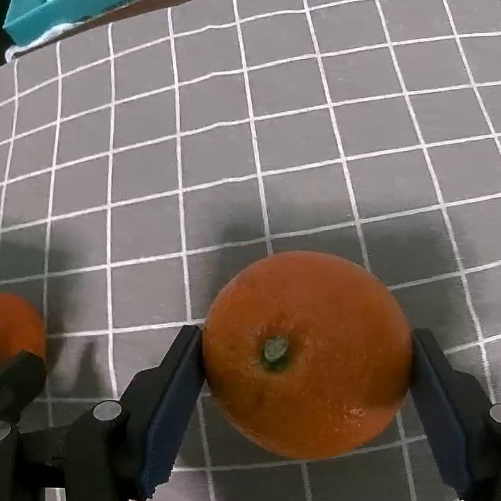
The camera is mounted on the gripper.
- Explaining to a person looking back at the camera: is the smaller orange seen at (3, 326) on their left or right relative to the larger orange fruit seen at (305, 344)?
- Right
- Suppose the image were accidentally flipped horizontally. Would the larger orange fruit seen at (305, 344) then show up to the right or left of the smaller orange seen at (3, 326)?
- Left
